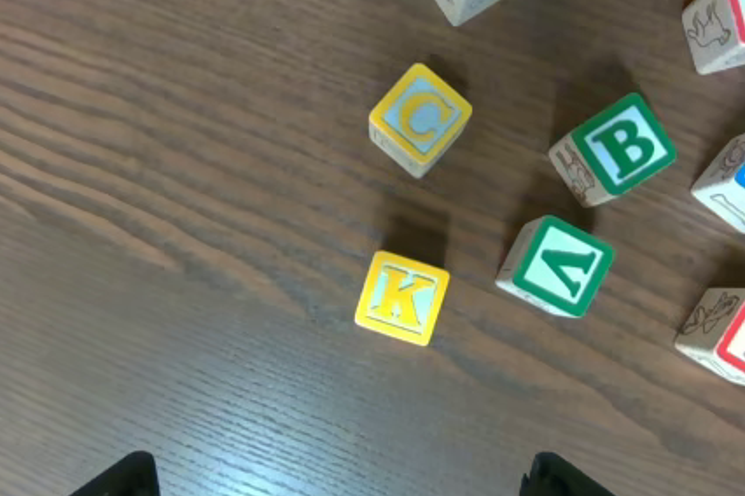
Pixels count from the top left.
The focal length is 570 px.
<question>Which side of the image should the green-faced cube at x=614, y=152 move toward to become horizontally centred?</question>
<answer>left</answer>
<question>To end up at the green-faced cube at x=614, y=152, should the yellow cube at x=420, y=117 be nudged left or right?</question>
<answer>right</answer>
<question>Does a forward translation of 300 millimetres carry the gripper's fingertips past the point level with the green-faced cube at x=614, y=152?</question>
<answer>Yes.</answer>
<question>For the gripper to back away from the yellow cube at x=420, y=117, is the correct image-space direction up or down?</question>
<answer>down</answer>
